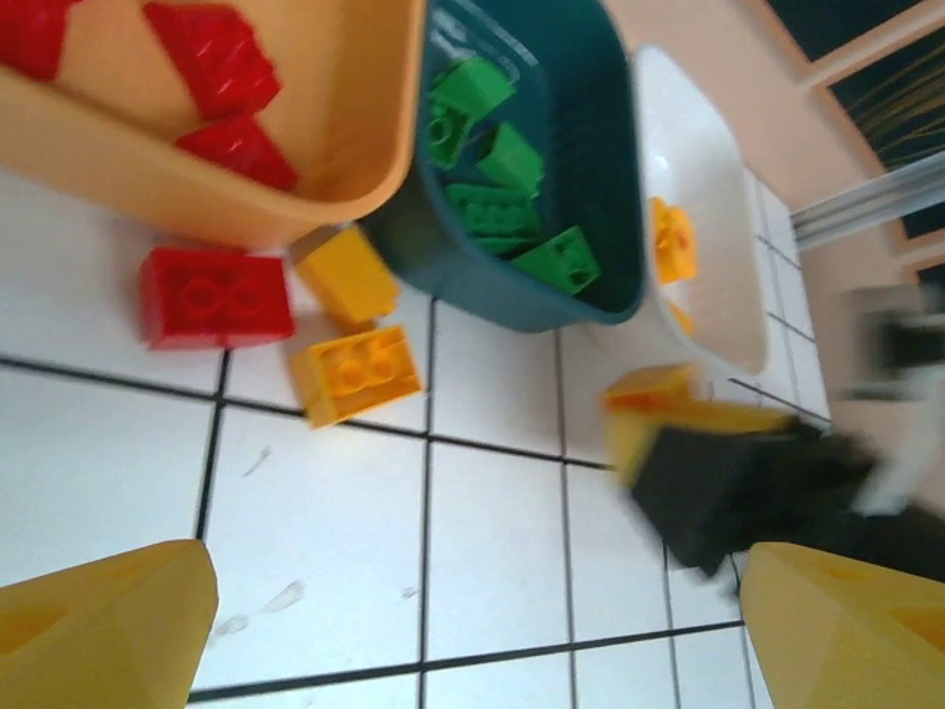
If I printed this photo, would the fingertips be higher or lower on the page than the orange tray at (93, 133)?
lower
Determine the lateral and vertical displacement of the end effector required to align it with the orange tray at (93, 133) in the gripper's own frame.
left 101 millimeters; up 57 millimeters
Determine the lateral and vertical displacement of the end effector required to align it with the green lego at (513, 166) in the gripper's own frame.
right 23 millimeters; up 19 millimeters
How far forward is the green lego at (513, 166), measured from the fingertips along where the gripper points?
298 millimeters
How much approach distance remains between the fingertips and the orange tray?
93 millimeters
